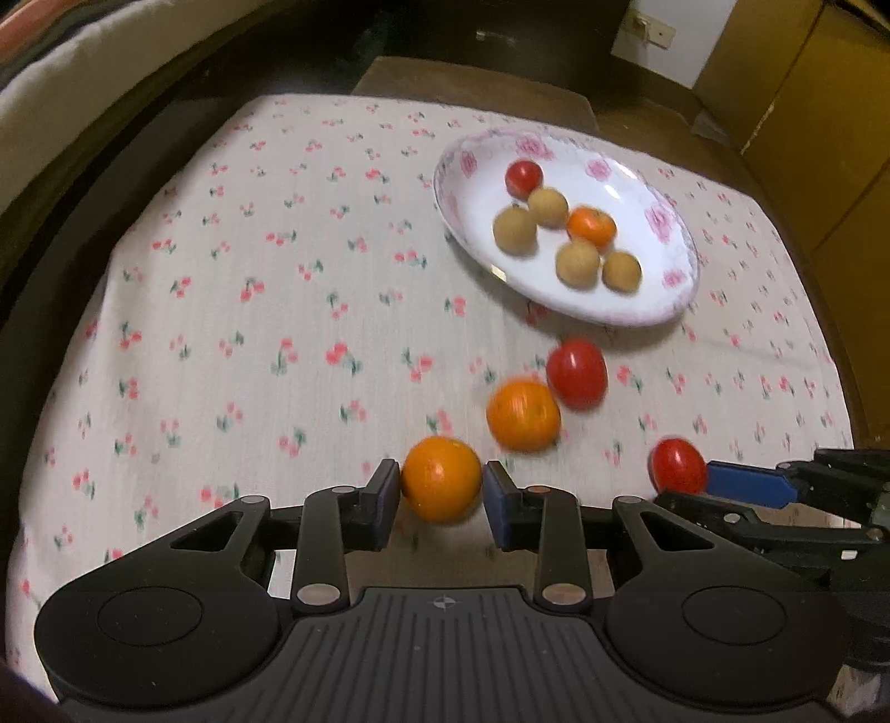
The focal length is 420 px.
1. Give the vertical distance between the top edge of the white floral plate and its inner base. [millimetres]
29 millimeters
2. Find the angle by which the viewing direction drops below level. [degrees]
60 deg
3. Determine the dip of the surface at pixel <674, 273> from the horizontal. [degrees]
52 deg
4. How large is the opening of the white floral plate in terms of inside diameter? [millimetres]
178 millimeters
